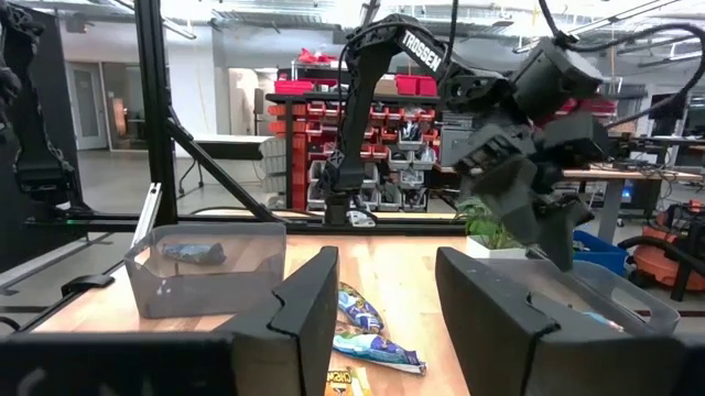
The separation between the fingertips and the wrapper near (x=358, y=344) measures 30.3 centimeters.
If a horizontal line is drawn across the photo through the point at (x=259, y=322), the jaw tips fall above it.
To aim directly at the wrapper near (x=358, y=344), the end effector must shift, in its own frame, down.
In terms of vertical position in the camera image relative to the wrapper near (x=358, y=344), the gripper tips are further up.
